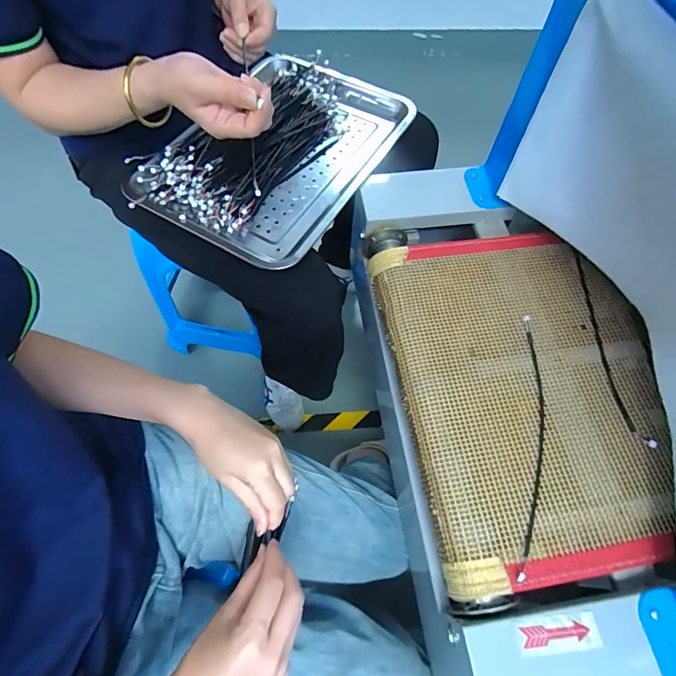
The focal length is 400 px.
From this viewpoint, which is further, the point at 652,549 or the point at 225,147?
the point at 225,147

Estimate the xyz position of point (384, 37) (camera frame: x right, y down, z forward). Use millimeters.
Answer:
(200, -1289, 1703)

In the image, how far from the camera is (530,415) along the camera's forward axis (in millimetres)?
433

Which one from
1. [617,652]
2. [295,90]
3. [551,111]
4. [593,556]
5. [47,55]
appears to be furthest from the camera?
[295,90]

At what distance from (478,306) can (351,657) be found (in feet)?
1.377

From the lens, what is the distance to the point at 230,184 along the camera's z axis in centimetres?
56.1

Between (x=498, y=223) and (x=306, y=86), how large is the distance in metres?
0.370

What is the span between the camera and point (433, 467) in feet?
1.359

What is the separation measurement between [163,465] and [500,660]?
0.365 metres

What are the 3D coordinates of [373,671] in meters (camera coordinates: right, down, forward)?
(0.038, 0.353, 0.420)

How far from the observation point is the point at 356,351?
3.675 ft

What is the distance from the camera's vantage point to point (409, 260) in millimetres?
514

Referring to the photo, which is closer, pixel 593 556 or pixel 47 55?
pixel 593 556

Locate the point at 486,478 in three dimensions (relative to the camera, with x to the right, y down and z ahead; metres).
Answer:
(0.153, 0.144, 0.408)

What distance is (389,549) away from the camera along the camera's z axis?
50.6 cm

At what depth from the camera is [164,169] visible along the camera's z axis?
552mm

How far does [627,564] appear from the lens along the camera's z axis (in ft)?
1.221

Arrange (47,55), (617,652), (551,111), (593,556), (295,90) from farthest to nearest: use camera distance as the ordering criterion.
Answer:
(295,90), (47,55), (551,111), (593,556), (617,652)

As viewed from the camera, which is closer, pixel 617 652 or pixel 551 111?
pixel 617 652

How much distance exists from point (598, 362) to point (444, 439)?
0.209 metres

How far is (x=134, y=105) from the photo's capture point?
43.5 centimetres

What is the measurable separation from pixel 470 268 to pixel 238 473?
14.65 inches

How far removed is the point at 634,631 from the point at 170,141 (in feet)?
2.485
